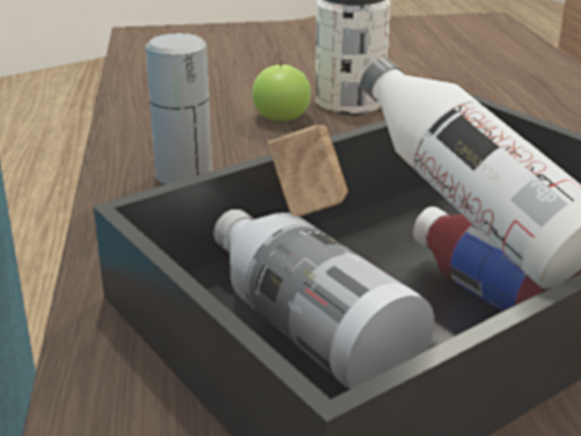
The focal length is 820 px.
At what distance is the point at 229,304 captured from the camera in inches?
23.15

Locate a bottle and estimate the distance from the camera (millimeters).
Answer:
(325, 296), 490 millimeters

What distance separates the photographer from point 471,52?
112.3 cm

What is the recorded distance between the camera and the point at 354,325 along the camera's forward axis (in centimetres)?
46.9

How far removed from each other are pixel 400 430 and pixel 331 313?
8.6 cm

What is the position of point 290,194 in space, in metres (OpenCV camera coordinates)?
(0.000, -0.016, 0.560)

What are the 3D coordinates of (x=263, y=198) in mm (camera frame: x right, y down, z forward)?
(-22, -15, 642)

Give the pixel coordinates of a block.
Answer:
(308, 169)

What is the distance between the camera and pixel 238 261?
54.9 centimetres

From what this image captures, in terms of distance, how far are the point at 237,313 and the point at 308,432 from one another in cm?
18.9

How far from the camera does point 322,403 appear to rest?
39.2 cm

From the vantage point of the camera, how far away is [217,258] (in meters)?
0.638

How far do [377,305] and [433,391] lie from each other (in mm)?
64

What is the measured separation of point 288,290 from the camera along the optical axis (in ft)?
1.671

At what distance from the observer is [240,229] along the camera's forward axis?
57.9 cm

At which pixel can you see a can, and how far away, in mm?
[179,105], 711 mm
